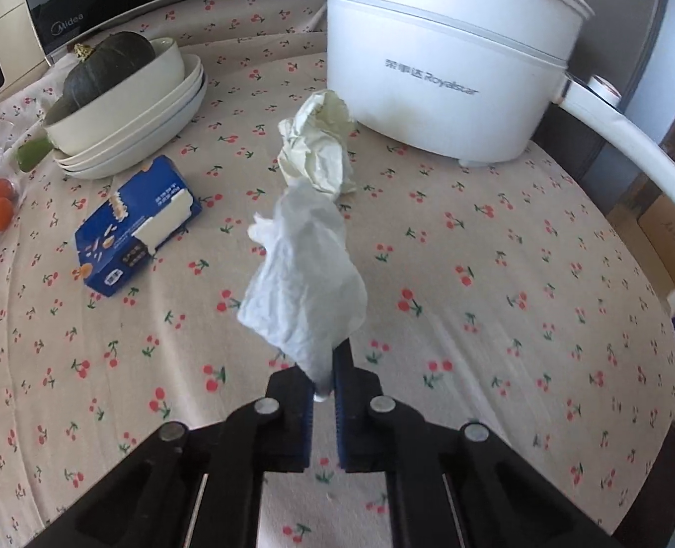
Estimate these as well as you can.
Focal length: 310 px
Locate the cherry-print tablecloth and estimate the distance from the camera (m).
(485, 279), 0.17 m
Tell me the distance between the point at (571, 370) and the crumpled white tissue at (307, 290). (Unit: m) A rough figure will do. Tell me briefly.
Looks like 0.18 m.
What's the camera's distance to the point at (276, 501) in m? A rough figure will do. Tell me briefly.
Around 0.11 m.
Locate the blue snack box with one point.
(137, 225)
